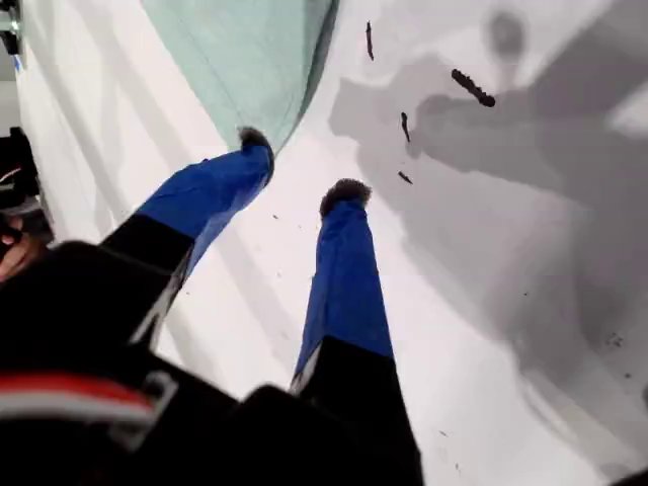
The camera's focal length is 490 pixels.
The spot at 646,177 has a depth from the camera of 11 centimetres.
